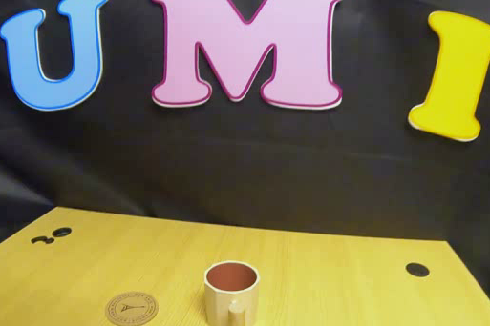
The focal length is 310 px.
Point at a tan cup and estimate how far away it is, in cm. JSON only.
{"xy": [233, 277], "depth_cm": 44.7}
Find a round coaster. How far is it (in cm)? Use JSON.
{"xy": [132, 309], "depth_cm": 46.0}
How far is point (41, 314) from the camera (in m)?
0.424
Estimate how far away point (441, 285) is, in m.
0.484
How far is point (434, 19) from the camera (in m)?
0.381
